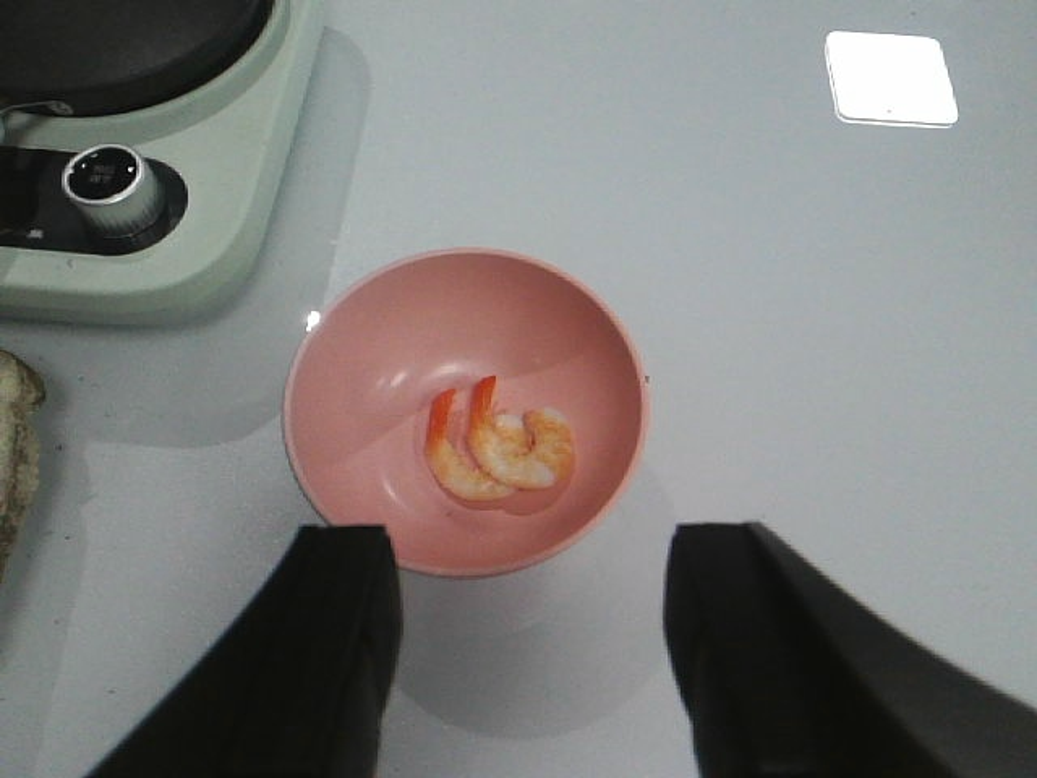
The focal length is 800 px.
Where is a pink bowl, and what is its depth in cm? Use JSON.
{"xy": [441, 320], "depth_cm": 34.8}
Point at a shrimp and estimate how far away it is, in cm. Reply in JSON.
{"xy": [527, 453], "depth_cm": 33.4}
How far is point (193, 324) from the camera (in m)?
0.38
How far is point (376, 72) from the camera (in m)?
0.46
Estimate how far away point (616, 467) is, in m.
0.30
